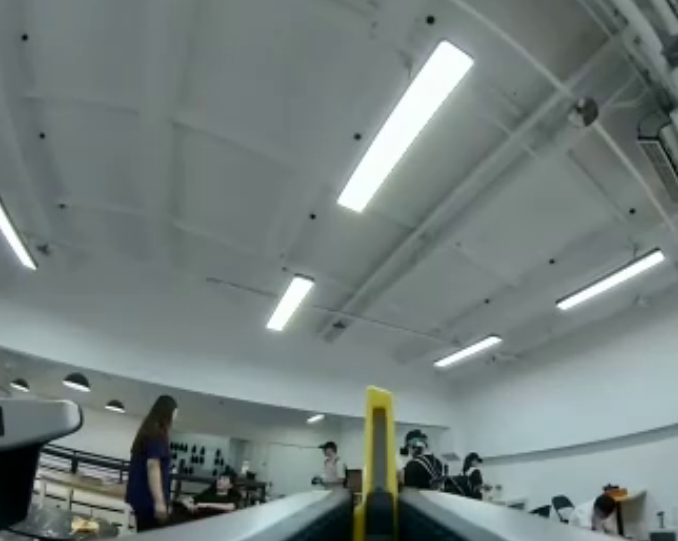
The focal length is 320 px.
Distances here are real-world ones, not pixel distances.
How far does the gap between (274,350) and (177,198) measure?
103.27 inches

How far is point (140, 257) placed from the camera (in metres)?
4.222

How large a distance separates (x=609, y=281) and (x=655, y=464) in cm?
254.9

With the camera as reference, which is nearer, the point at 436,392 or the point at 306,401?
the point at 306,401

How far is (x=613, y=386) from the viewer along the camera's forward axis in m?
3.151

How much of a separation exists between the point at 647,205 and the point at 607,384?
2467 millimetres

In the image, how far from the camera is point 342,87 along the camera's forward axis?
93.27 inches

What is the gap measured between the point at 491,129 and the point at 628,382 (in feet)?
11.981

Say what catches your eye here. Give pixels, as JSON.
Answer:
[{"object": "utility knife", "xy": [375, 512]}]

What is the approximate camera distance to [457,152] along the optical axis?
261.4cm

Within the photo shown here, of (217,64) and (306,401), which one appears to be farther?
(306,401)

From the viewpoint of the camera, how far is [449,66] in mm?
1388

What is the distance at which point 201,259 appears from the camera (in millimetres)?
4254

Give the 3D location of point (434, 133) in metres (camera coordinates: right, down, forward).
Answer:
(0.765, -1.157, 2.527)

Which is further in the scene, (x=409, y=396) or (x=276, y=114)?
(x=409, y=396)

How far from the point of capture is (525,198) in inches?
108.52

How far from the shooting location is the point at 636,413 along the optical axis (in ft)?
8.974

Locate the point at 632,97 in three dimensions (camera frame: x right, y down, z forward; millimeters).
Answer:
(1916, -1289, 1560)
